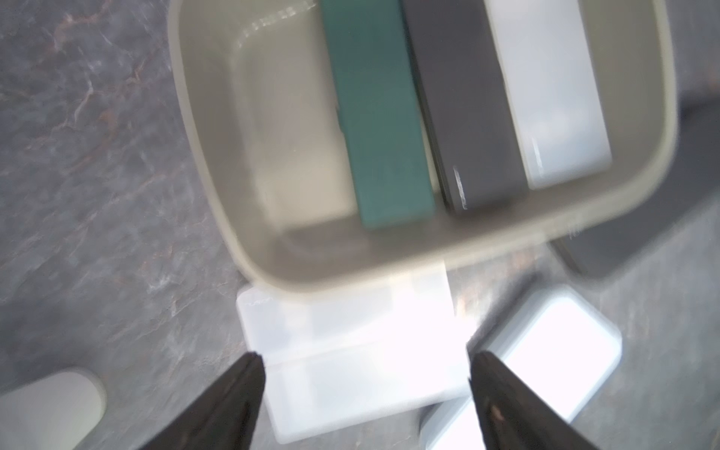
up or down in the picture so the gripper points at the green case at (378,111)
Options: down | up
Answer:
up
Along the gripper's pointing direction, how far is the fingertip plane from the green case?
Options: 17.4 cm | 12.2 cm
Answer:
17.4 cm
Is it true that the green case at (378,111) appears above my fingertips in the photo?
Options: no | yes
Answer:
yes
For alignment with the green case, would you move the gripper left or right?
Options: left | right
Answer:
right
